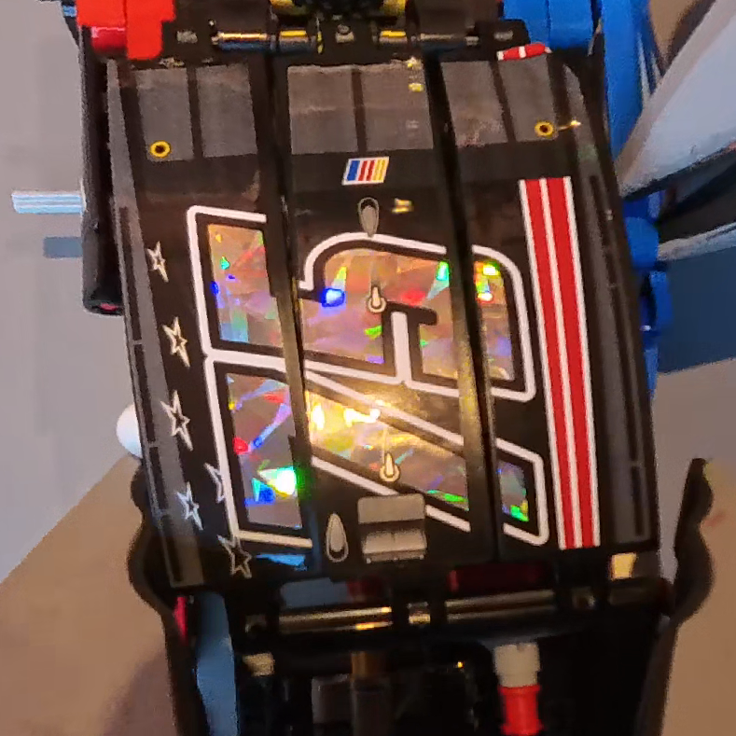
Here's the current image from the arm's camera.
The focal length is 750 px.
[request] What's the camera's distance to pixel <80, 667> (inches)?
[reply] 3.2
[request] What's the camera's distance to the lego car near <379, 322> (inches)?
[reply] 4.3
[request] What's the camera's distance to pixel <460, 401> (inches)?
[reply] 4.2
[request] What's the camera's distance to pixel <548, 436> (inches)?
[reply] 4.2
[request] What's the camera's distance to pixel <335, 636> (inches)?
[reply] 4.1
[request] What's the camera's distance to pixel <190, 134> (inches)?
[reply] 4.7
